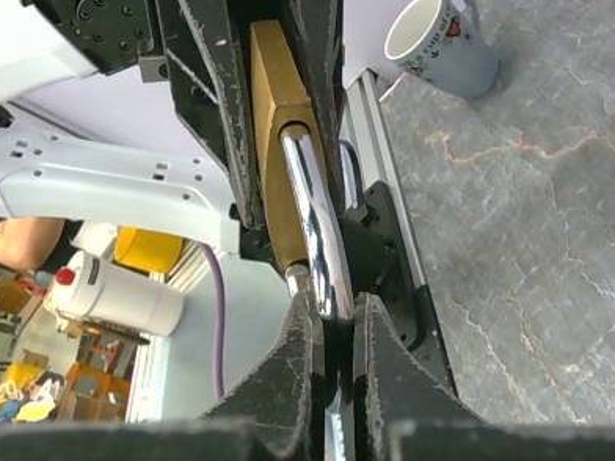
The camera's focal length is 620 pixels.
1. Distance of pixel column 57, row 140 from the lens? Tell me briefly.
About 473mm.
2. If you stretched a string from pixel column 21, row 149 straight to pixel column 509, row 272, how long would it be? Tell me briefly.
About 365mm apart.
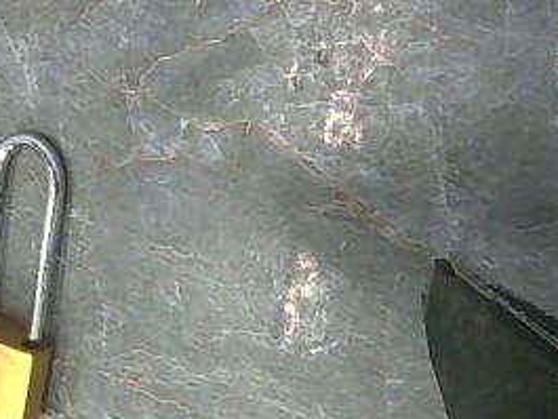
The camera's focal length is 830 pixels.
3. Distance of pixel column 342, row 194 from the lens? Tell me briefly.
About 174mm.
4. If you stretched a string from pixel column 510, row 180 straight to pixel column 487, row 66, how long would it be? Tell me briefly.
About 22mm apart.
